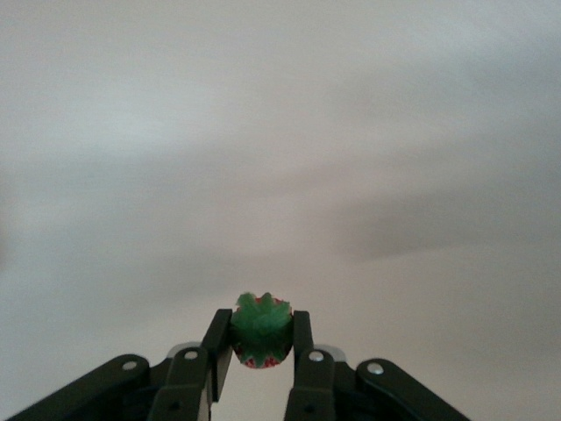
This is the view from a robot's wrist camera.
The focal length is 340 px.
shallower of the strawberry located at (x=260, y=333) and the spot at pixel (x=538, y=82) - The strawberry located at (x=260, y=333)
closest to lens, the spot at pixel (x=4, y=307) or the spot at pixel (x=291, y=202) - The spot at pixel (x=291, y=202)
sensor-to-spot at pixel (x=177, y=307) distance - 292 millimeters
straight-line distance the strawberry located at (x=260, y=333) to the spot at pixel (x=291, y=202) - 129 millimeters
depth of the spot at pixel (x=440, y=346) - 281 millimeters
